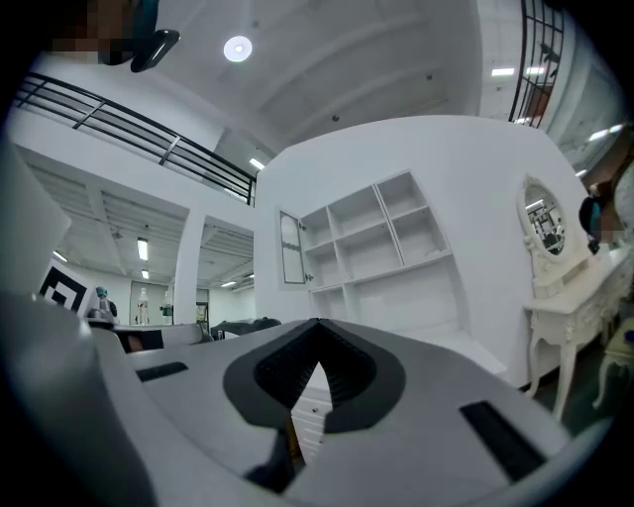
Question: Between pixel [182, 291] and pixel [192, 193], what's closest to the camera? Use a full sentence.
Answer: Looking at pixel [182, 291] and pixel [192, 193], the camera sits closer to pixel [182, 291].

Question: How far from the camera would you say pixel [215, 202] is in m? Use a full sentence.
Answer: The camera sees pixel [215, 202] at a depth of 1.85 metres.

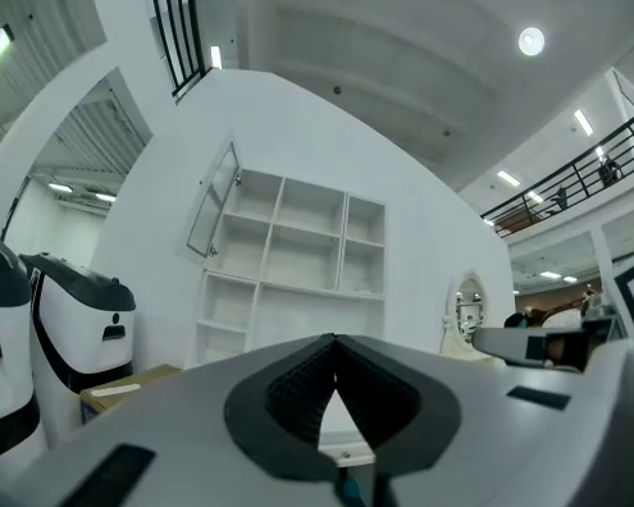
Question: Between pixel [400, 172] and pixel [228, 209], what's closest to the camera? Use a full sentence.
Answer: Looking at pixel [400, 172] and pixel [228, 209], the camera sits closer to pixel [228, 209].

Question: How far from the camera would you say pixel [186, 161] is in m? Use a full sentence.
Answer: The camera sees pixel [186, 161] at a depth of 1.33 metres.

